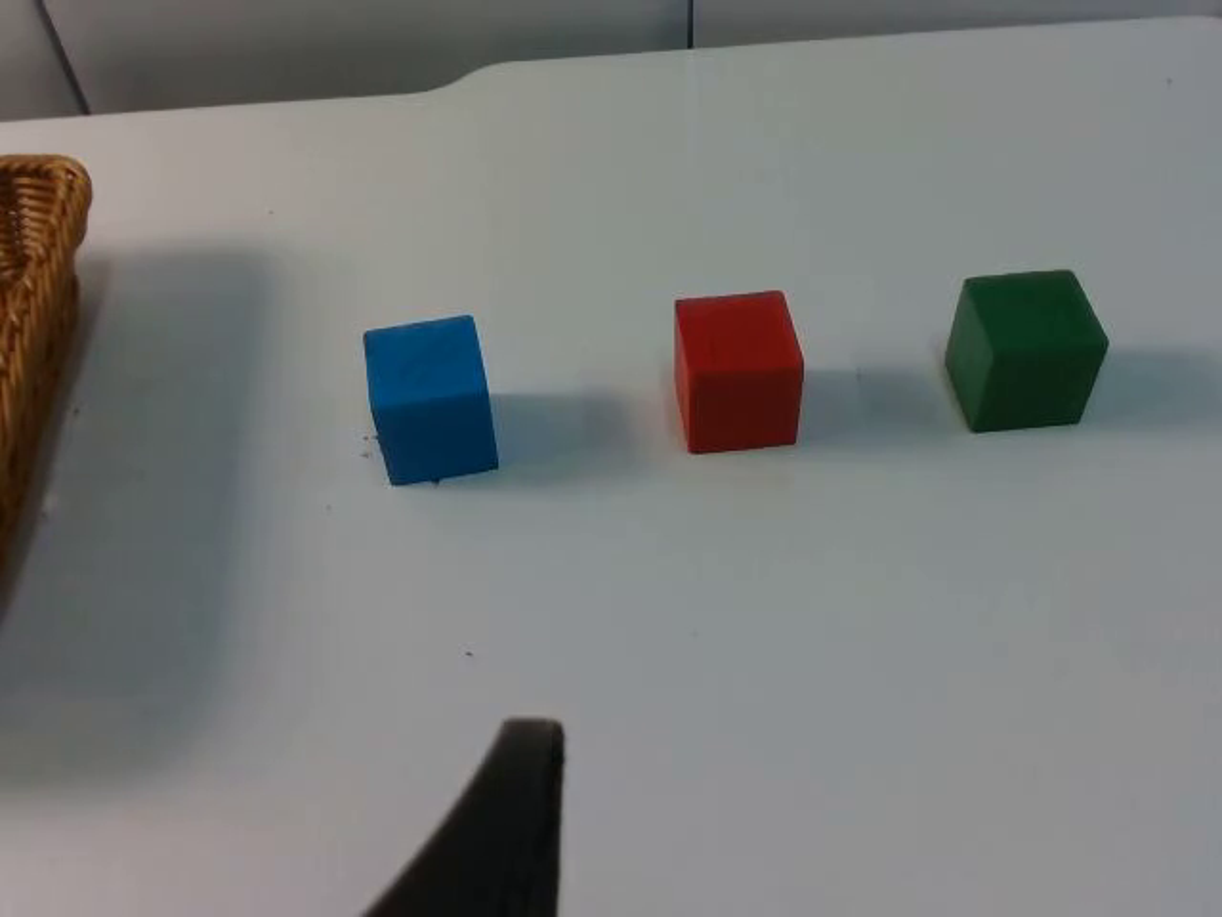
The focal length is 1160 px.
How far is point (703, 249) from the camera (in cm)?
63.0
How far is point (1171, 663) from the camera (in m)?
0.45
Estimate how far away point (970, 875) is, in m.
0.40
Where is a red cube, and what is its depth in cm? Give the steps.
Pixel: (737, 371)
Edges: (732, 294), (746, 450)
Size in pixels = √((746 - 732)² + (450 - 294)²) = 157 px
Real size ≈ 7.0 cm
Distance from the camera = focal length × real size / size in pixels = 1160 × 7.0 / 157 = 51.7 cm
